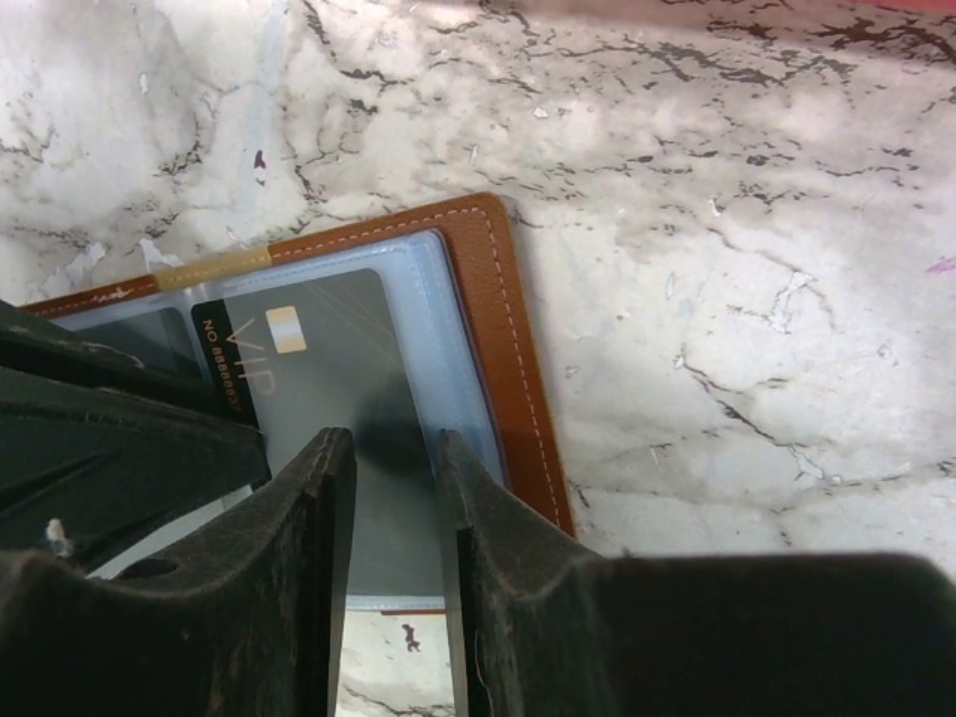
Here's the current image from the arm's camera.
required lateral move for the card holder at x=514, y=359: right
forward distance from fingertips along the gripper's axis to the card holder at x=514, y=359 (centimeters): 1.0
